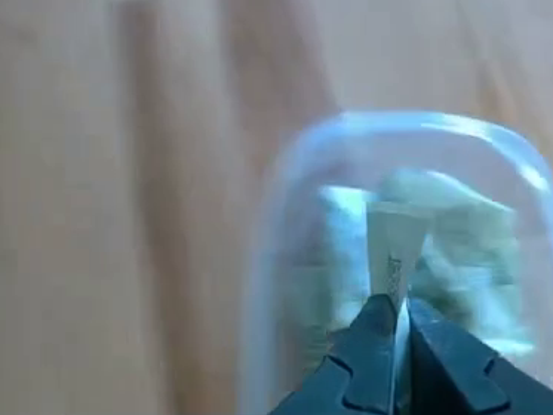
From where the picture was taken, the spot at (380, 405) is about six centimetres away.
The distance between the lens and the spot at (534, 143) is twenty centimetres.
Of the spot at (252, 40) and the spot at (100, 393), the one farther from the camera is the spot at (252, 40).
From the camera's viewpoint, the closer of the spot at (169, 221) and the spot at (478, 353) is the spot at (478, 353).
